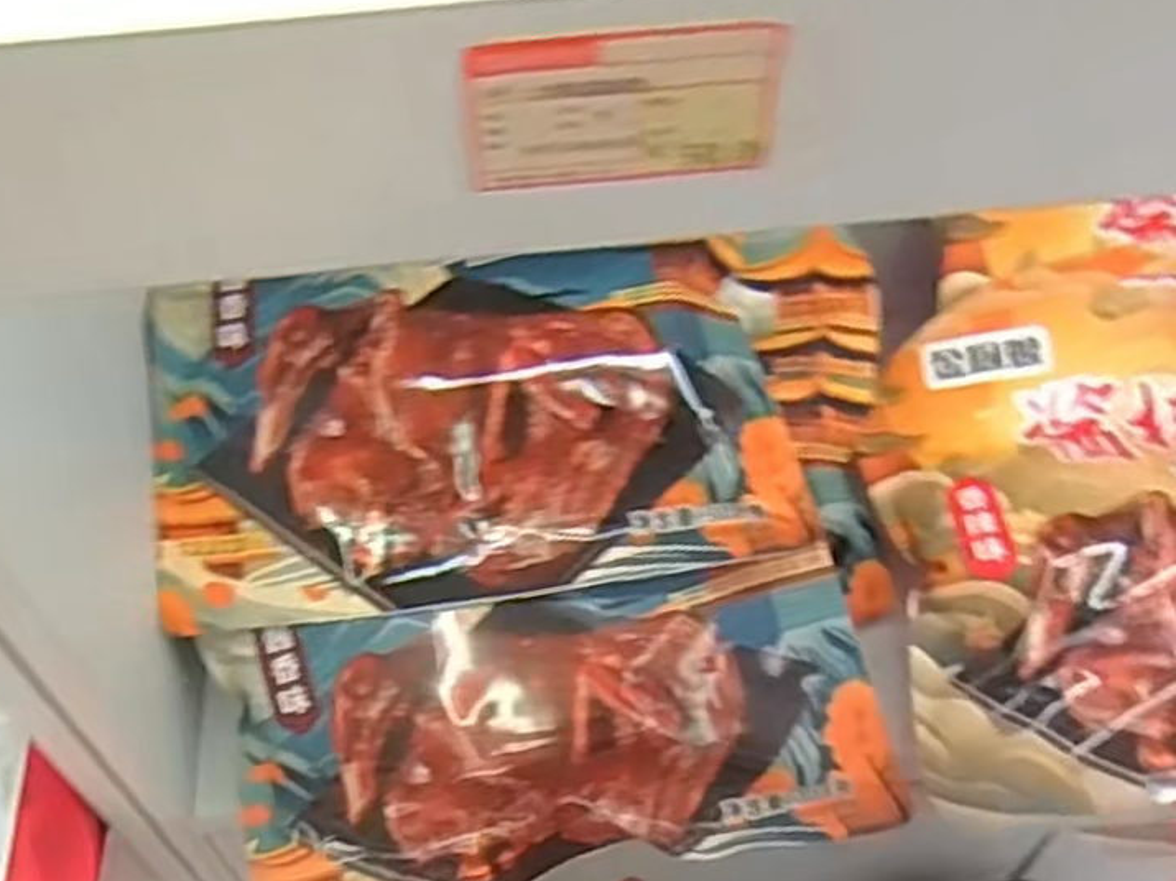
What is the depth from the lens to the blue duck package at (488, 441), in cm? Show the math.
Opposite edges: (151, 475), (779, 411)
True size across the view ≈ 30.3 cm
Size in the image = √((779 − 151)² + (475 − 411)²) = 631 px
Focal length ≈ 1150 px
Depth = focal length × true size ÷ size in the image = 1150 × 30.3 ÷ 631 = 55.2 cm
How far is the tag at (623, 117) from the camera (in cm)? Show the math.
Opposite edges: (463, 119), (780, 92)
True size across the view ≈ 7.3 cm
Size in the image = √((780 − 463)² + (119 − 92)²) = 318 px
Depth = focal length × true size ÷ size in the image = 1150 × 7.3 ÷ 318 = 26.4 cm
